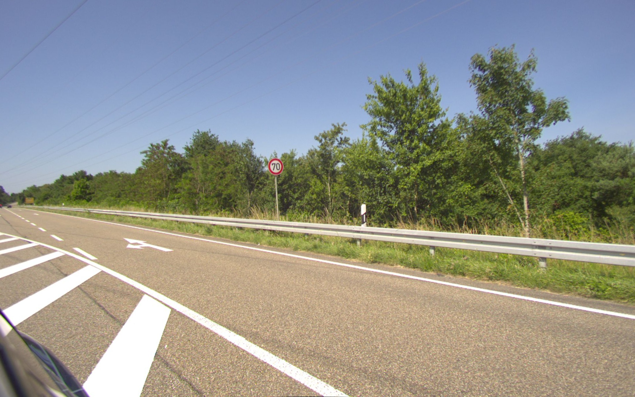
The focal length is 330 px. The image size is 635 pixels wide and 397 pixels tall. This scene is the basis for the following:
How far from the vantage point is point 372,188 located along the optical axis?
12.4 metres

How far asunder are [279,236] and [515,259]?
6.86 metres

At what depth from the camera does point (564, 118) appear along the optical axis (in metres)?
10.5

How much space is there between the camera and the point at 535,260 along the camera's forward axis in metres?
6.38

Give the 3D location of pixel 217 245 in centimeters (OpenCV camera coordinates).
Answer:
(-310, 154, 1079)

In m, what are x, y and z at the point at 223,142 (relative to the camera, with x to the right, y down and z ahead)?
(-12.88, -7.70, 47.92)

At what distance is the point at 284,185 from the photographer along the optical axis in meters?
24.3

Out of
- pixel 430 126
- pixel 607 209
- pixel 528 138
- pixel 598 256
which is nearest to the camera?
pixel 598 256

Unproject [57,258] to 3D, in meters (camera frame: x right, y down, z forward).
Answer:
(-6.75, 1.57, 8.74)

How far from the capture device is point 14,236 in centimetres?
1486

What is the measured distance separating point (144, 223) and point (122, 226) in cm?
181

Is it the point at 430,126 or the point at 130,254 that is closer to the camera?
the point at 130,254

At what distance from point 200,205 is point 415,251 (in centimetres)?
3116

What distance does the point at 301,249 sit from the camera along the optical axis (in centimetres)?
933

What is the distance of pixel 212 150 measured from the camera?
1697 inches

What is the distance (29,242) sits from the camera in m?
12.8

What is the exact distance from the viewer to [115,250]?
402 inches

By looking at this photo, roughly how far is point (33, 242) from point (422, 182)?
15.3m

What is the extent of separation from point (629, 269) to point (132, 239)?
14873 millimetres

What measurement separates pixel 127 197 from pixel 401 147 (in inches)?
2016

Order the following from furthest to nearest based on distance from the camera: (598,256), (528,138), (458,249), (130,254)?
(528,138)
(130,254)
(458,249)
(598,256)

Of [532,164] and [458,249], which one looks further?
[532,164]

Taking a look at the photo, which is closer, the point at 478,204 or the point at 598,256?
the point at 598,256
